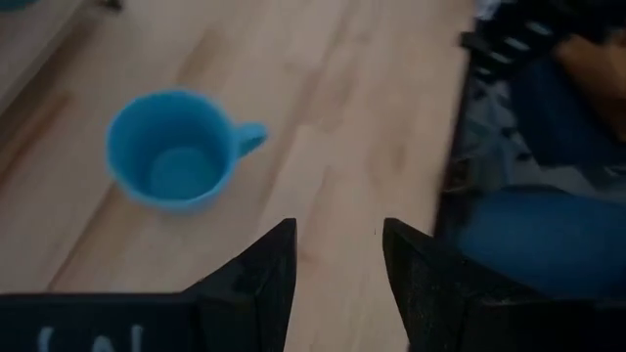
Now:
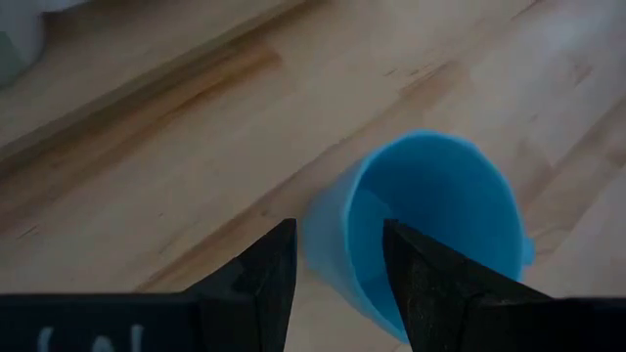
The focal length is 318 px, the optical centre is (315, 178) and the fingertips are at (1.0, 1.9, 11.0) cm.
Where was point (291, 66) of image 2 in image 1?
[83, 96]
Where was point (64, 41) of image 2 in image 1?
out of view
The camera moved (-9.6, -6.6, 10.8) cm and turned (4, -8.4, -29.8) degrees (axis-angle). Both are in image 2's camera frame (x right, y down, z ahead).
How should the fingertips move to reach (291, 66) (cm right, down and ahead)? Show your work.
Same point in image 1: (83, 96)
Lens distortion: small
With the camera's turn undone = (83, 96) rotated by (-4, 8.4, 29.8) degrees = (207, 41)
Shift in x = 207 - 291 = -84 px
Pixels from centre = 207 - 315 = -108 px
Depth = (focal length × move right - pixels from centre × move ahead) / shift = (318 × (-9.6) - (-108) × 10.8) / (-84) = (-3052.8 - (-1166.4)) / (-84) = -1886.4 / (-84) = 22.5 cm
Right of the camera = (x - centre x) × depth / focal length = (291 - 315) × 22.5 / 318 = -1.7 cm
Down from the camera = (y - centre y) × depth / focal length = (66 - 178) × 22.5 / 318 = -7.9 cm
From the fingertips = (right, down, depth) - fingertips = (-1.7, -7.9, 22.5) - (1.0, 1.9, 11.0) = (-2.7, -9.8, 11.5) cm
Between the fingers? no
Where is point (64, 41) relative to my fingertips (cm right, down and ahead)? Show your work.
Same point in image 1: out of view, so can't triangulate
Depth ≈ 14.2 cm
Right of the camera ≈ -11.4 cm
Down from the camera ≈ -6.2 cm
From the fingertips = (right, down, depth) - fingertips = (-11.4, -6.2, 14.2) - (1.0, 1.9, 11.0) = (-12.4, -8.1, 3.2) cm
Between the fingers? no
